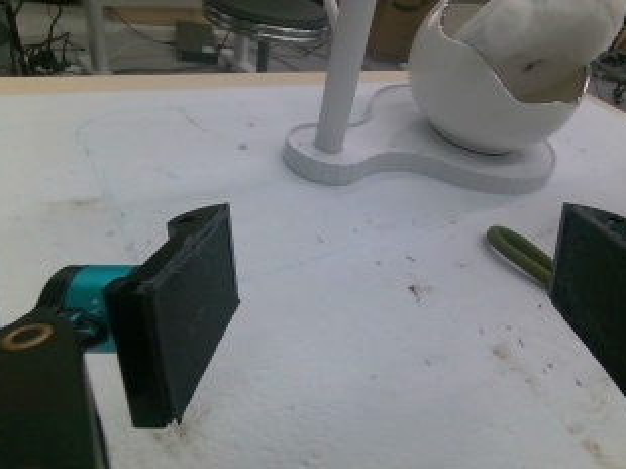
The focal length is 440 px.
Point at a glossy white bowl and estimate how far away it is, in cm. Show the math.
Pixel: (493, 122)
Edges: (421, 31), (553, 130)
Size in the image = sqrt((553 - 421)^2 + (130 - 31)^2) = 165 px
Actual size: about 12.1 cm
Depth = focal length * actual size / size in the image = 440 * 12.1 / 165 = 32.3 cm
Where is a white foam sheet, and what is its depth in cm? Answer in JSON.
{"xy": [400, 360], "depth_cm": 19.2}
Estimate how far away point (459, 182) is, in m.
0.325
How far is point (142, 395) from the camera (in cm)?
7.1
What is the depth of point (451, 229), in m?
0.280
